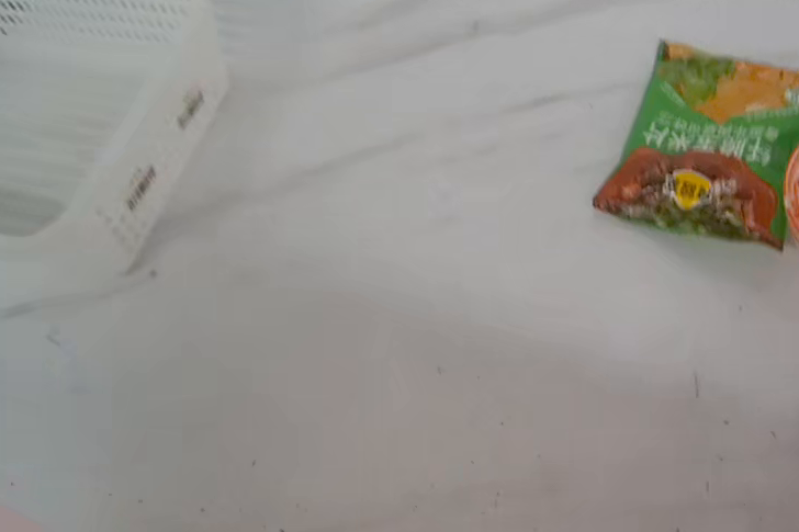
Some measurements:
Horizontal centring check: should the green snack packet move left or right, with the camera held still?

Left

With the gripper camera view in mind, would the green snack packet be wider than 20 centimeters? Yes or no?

No

